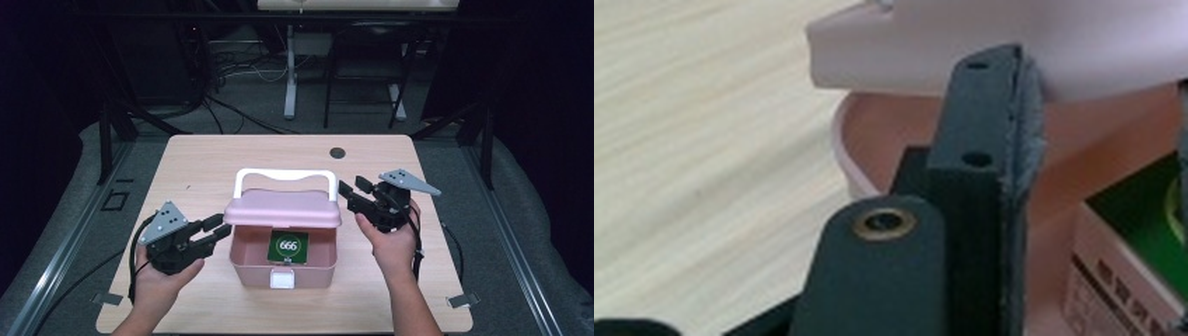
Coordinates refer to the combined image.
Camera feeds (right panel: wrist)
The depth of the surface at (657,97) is 42.7 cm.
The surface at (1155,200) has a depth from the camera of 25.2 cm.
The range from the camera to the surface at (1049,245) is 33.3 cm.
